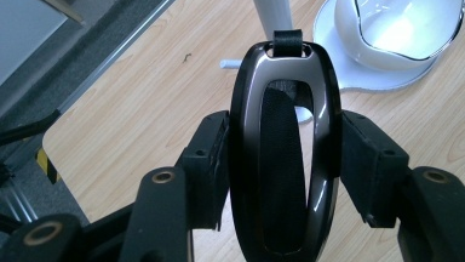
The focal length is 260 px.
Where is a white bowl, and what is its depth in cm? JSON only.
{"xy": [400, 9], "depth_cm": 33.6}
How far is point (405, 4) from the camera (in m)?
0.331
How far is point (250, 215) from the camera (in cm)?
9.6
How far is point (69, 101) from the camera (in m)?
1.151
